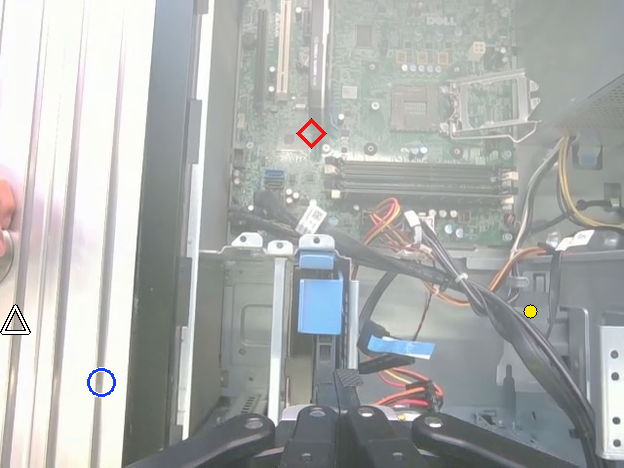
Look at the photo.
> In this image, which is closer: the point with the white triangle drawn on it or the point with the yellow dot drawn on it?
The point with the yellow dot drawn on it
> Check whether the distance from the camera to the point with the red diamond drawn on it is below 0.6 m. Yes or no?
Yes
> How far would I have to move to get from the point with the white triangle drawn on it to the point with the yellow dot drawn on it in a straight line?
0.435 m
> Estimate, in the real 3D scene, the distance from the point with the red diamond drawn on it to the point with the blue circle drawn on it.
0.290 m
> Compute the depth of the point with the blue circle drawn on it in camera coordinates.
0.342 m
